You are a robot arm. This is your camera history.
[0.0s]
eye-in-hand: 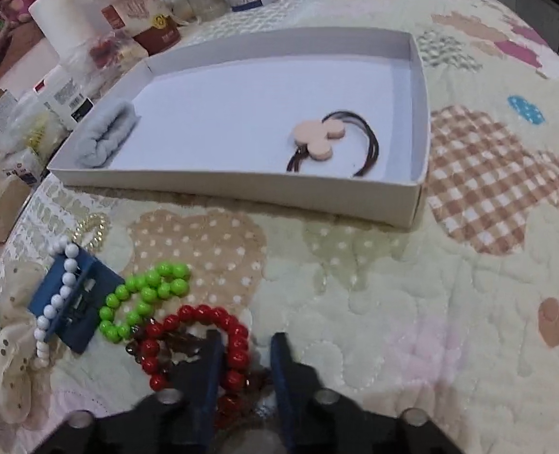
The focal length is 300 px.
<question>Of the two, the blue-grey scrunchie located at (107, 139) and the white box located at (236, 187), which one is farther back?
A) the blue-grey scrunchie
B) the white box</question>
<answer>A</answer>
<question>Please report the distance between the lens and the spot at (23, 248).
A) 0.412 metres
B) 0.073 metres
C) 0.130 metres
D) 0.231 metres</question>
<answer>D</answer>
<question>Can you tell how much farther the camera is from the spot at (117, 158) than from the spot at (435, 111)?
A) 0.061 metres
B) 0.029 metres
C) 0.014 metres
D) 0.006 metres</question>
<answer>A</answer>
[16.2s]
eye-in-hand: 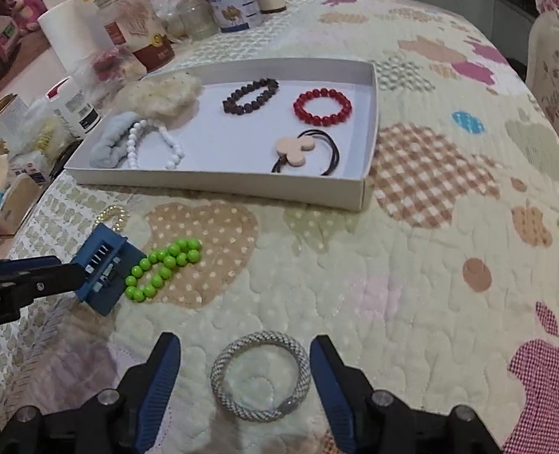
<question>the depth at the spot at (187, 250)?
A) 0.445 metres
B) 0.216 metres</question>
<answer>B</answer>
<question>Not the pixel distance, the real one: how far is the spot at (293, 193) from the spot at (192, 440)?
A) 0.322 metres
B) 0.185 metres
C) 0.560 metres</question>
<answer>B</answer>
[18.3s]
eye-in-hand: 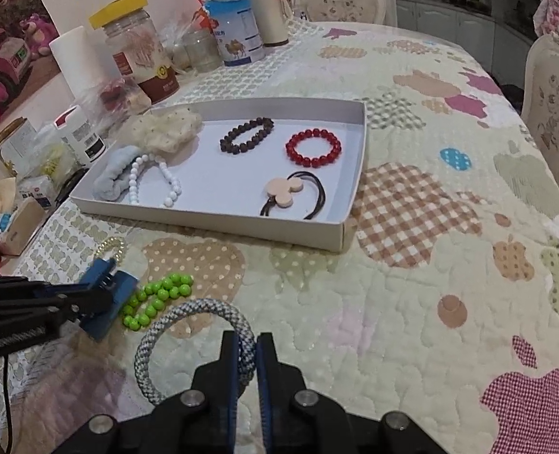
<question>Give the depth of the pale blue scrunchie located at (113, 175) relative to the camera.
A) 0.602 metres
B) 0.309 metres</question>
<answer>B</answer>
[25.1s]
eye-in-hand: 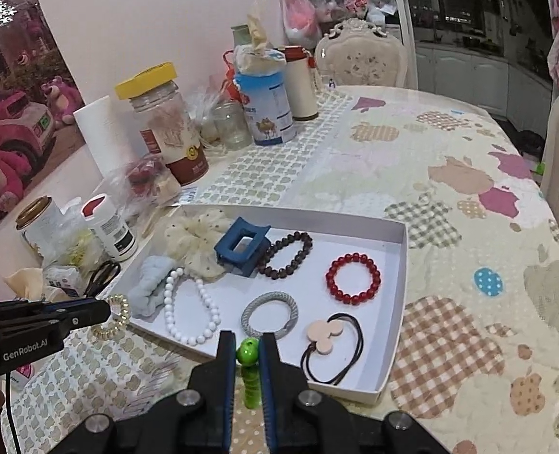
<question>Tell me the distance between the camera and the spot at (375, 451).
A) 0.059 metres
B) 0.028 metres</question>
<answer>A</answer>
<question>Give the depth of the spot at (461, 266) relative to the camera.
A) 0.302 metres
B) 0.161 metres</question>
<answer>A</answer>
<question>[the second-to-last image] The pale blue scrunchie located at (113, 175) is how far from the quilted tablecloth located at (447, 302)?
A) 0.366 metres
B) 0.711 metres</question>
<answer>A</answer>
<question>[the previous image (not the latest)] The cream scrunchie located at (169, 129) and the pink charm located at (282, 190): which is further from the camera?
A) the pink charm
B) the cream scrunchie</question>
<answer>B</answer>
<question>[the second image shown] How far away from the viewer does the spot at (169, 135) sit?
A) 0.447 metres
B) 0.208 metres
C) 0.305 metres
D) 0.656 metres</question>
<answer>C</answer>
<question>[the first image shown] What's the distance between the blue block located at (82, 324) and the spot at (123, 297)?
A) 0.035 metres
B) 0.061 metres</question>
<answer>A</answer>
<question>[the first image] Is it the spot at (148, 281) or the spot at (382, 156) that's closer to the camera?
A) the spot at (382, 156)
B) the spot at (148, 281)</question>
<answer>B</answer>
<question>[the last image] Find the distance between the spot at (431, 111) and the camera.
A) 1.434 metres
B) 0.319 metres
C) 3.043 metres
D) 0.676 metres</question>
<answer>D</answer>
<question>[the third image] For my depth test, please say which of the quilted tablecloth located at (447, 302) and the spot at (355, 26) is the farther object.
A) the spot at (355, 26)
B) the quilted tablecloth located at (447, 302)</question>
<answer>A</answer>
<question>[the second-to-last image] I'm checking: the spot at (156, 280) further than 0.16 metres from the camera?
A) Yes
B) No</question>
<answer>A</answer>
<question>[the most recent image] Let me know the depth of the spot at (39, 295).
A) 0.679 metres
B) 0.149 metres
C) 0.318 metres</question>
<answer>C</answer>
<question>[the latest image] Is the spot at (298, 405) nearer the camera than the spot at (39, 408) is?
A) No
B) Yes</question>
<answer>B</answer>
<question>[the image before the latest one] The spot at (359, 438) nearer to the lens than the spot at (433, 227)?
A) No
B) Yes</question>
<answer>B</answer>
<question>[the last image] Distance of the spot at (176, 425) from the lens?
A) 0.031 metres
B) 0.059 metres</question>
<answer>B</answer>
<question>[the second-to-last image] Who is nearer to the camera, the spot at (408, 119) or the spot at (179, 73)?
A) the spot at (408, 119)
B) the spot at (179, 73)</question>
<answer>A</answer>
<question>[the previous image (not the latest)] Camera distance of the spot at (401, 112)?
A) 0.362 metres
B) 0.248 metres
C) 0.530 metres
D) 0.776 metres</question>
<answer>A</answer>
